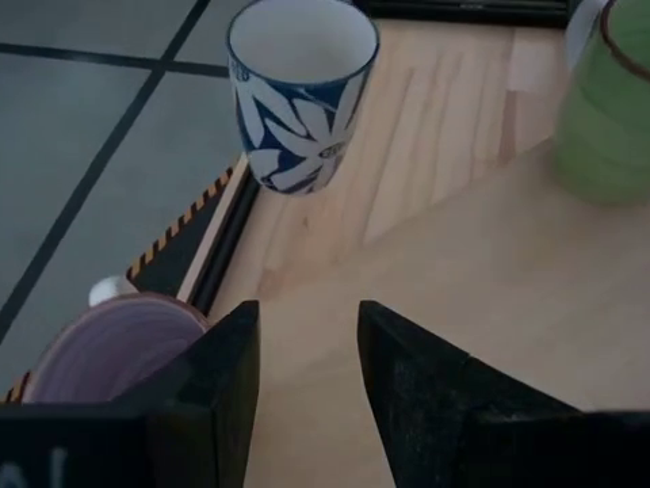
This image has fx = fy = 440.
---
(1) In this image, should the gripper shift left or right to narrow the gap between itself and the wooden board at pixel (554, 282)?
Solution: right
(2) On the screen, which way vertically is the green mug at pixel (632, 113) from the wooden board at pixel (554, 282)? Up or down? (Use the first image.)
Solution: up
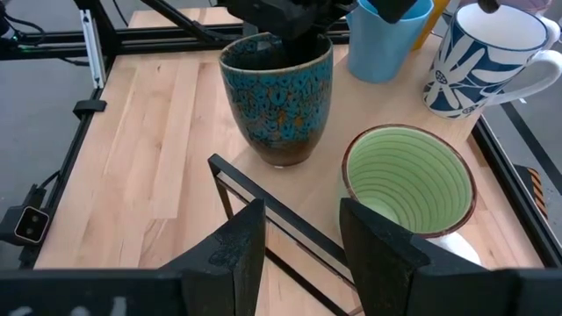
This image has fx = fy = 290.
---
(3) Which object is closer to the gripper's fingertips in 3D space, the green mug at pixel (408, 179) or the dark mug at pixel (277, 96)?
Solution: the dark mug
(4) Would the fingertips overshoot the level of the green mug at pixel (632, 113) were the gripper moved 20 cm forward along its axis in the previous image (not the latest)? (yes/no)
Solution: yes
